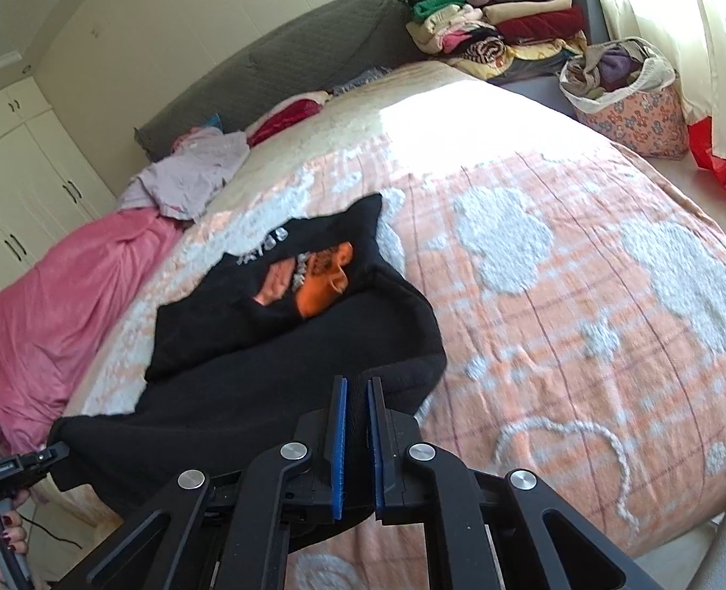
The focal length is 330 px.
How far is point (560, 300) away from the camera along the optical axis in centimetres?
22.0

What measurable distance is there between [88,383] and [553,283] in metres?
0.898

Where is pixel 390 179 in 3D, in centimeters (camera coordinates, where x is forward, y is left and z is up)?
(48.7, -4.3, 17.9)

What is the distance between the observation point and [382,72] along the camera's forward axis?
159.2 cm

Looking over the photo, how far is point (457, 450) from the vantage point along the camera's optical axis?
0.182 m

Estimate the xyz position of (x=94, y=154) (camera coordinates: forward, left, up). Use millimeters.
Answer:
(2020, 2407, 1304)

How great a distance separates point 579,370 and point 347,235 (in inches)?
11.36

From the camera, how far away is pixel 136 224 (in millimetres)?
846

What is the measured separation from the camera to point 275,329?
12.81 inches

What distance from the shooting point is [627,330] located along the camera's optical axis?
0.574ft

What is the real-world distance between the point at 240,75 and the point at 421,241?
2153 millimetres

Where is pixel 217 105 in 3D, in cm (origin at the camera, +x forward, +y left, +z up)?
(182.0, 98.1, 130.6)

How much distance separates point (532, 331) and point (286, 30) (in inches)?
89.75

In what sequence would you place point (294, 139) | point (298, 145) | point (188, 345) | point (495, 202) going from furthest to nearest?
1. point (294, 139)
2. point (298, 145)
3. point (188, 345)
4. point (495, 202)

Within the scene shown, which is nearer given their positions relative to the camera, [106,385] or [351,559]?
[351,559]

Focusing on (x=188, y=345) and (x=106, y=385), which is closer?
(x=188, y=345)

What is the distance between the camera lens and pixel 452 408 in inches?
7.96

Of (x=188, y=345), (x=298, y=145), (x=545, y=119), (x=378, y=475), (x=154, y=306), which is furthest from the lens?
(x=298, y=145)

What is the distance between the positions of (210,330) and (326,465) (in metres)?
0.354

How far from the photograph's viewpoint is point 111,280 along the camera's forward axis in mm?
711

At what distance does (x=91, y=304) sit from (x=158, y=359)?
0.517 m

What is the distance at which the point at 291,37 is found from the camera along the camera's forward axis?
1583 millimetres

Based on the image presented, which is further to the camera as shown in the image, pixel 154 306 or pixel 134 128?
pixel 134 128
